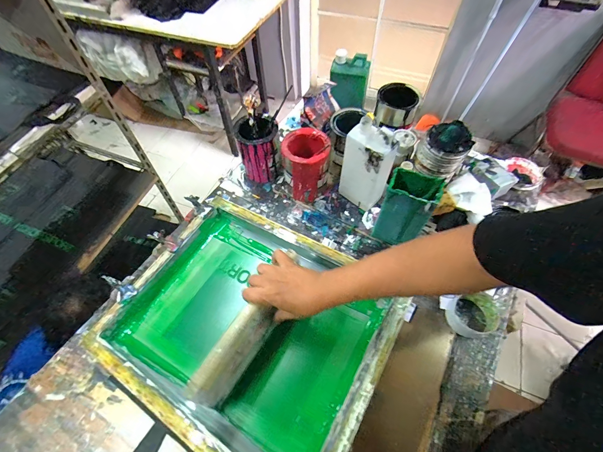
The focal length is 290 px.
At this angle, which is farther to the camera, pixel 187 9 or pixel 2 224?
pixel 187 9

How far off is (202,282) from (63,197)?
1.030 m

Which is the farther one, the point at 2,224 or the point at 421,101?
the point at 421,101

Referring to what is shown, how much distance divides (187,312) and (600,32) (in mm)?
2370

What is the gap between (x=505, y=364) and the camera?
128.0 centimetres

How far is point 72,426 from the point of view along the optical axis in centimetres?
52.2

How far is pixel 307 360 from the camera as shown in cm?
53.3

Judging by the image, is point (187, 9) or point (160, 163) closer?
point (187, 9)

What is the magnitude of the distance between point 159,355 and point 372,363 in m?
0.398

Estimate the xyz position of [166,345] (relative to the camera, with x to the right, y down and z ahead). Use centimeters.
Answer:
(-26.5, 23.5, 56.5)

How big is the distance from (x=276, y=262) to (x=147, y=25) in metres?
1.732

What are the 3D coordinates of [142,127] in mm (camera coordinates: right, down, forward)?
(-1187, -739, 2149)

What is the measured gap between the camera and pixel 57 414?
1.742 ft

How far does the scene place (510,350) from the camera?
130.4 cm

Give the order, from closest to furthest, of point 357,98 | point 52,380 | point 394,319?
point 394,319
point 52,380
point 357,98

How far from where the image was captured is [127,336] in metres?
0.578

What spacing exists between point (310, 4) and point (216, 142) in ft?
3.647

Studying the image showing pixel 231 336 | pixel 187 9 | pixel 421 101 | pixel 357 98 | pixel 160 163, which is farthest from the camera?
pixel 421 101

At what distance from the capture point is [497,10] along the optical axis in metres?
1.478

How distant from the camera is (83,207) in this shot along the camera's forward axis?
1185mm

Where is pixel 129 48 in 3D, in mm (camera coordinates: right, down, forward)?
(-982, -1015, 1642)

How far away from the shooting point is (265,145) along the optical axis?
26.71 inches

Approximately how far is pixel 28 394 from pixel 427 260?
766 millimetres
